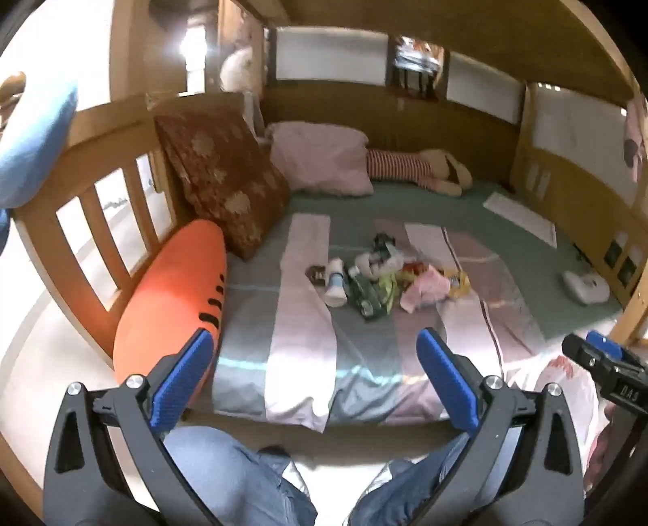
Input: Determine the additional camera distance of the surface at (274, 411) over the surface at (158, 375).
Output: Around 303 millimeters
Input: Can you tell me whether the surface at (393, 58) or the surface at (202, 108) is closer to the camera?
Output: The surface at (202, 108)
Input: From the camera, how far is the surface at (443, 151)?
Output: Around 1195 millimeters
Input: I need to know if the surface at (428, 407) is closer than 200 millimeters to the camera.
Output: No
